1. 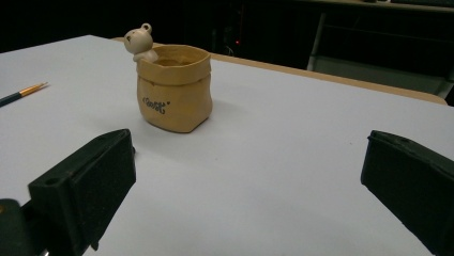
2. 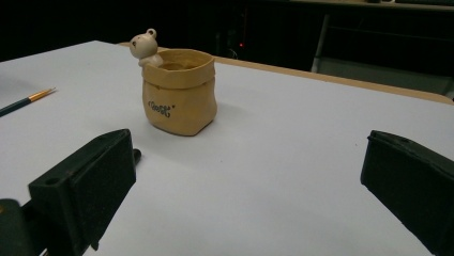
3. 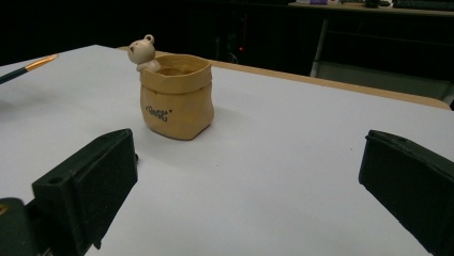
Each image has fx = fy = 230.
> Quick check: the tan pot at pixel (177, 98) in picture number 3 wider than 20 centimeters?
No.
